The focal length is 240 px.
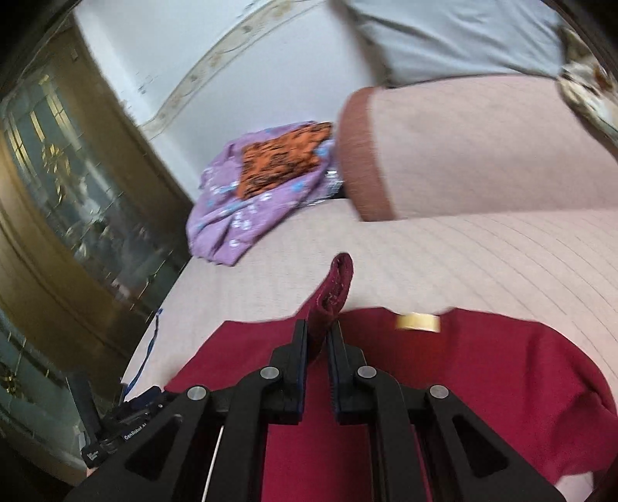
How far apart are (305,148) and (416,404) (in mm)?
545

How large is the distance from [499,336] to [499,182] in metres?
0.259

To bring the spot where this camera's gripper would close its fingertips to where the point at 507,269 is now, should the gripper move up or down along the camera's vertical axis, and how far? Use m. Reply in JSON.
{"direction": "up", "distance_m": 0.028}

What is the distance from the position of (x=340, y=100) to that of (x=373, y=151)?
320mm

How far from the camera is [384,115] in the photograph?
35.5 centimetres

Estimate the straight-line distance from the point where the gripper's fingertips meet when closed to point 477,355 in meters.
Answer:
0.189

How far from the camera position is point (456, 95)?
27.7cm

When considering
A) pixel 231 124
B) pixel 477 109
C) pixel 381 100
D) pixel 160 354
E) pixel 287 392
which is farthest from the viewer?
pixel 231 124

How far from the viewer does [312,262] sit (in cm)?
42.0

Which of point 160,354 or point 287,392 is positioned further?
point 160,354

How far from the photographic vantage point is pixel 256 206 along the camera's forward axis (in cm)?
50.2

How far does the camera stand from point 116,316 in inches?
28.58

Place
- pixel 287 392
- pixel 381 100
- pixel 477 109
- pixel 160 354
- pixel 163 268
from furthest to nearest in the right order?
1. pixel 163 268
2. pixel 160 354
3. pixel 381 100
4. pixel 477 109
5. pixel 287 392

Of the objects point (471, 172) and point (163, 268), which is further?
point (163, 268)

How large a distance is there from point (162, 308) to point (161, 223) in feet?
1.699

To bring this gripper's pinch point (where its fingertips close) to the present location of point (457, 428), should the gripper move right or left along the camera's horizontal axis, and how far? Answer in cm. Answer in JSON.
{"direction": "right", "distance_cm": 4.4}

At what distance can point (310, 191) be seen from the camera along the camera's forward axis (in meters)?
0.506

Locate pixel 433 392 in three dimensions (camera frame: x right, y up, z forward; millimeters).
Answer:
(40, -43, 63)

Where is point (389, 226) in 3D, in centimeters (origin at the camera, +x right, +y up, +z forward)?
(13.8, 6.7, 41.1)

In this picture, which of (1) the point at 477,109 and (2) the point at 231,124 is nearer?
(1) the point at 477,109

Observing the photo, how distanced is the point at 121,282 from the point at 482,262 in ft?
3.789

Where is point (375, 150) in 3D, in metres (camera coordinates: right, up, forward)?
(0.110, 0.198, 0.375)

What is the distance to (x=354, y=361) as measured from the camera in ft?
0.278

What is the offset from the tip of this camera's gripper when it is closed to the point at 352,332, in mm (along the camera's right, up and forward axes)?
(47, -48, 149)

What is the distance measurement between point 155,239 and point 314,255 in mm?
853

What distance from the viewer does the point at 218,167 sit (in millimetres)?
699

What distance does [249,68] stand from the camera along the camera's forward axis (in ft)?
1.767
